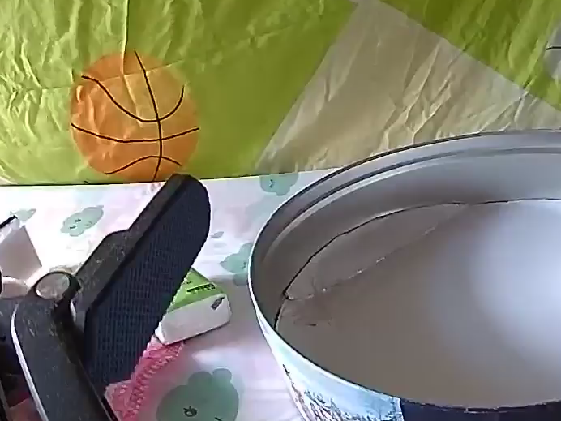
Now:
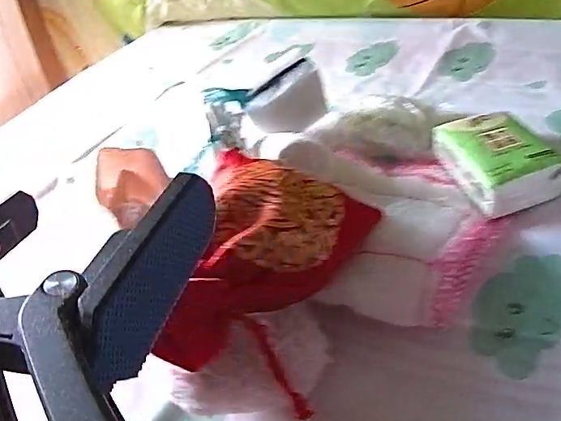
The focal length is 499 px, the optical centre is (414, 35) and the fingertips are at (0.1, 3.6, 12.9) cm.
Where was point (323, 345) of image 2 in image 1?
out of view
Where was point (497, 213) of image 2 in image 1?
[169, 340]
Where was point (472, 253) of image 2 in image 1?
[142, 367]
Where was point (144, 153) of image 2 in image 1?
out of view
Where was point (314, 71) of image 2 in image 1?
[22, 227]
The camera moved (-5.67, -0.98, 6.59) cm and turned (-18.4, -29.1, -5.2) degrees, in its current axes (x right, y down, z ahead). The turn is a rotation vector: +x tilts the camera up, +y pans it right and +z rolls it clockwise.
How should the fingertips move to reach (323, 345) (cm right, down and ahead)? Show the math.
Match in image 1: out of view, so can't triangulate
Depth by eye ≈ 17.2 cm
Right of the camera ≈ -3.7 cm
Down from the camera ≈ 12.6 cm
From the fingertips = (right, down, depth) − fingertips = (-3.7, 12.6, 17.2) − (0.1, 3.6, 12.9) = (-3.8, 9.0, 4.3) cm
Between the fingers? no
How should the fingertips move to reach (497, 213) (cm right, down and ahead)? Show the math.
Match in image 1: (169, 340)
Lens distortion: too large to triangulate
Depth by eye ≈ 24.1 cm
Right of the camera ≈ 4.2 cm
Down from the camera ≈ 9.1 cm
From the fingertips = (right, down, depth) − fingertips = (4.2, 9.1, 24.1) − (0.1, 3.6, 12.9) = (4.1, 5.5, 11.2) cm
Between the fingers? no
